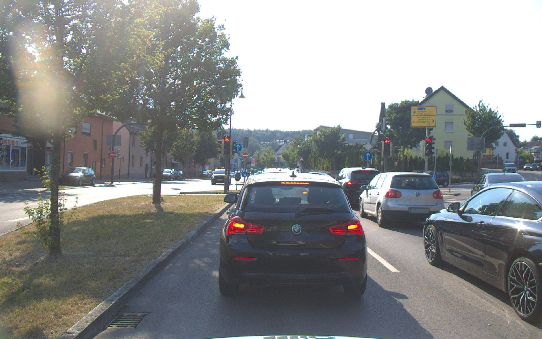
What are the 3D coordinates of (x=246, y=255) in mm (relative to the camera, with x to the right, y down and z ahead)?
(-306, 908, 4876)

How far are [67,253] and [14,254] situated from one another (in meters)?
0.82

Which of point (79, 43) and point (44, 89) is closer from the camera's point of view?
point (44, 89)

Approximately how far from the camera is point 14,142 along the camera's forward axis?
115 feet

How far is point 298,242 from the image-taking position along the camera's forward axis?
190 inches

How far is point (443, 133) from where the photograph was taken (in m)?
69.0

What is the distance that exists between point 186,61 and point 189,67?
0.58 meters

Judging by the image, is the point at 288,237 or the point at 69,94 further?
the point at 69,94

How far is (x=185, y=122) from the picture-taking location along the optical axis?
15.8m

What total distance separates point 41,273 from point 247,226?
277cm

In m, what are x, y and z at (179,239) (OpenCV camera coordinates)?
(-1.88, 1.36, 8.94)

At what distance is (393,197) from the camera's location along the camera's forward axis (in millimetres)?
12079

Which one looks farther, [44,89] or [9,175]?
[9,175]

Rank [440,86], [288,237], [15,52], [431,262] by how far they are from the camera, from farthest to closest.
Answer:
[440,86] > [431,262] > [15,52] > [288,237]

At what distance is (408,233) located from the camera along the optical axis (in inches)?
442

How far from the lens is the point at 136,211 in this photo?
48.0 feet

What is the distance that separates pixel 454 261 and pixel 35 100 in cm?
675

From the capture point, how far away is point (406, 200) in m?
12.0

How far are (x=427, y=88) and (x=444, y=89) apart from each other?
6393 mm

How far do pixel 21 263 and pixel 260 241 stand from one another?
3943mm

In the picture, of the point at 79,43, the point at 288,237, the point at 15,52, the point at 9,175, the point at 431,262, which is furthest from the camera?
the point at 9,175

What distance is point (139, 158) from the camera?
213 feet

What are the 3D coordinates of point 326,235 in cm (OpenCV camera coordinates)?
(54, 70, 486)
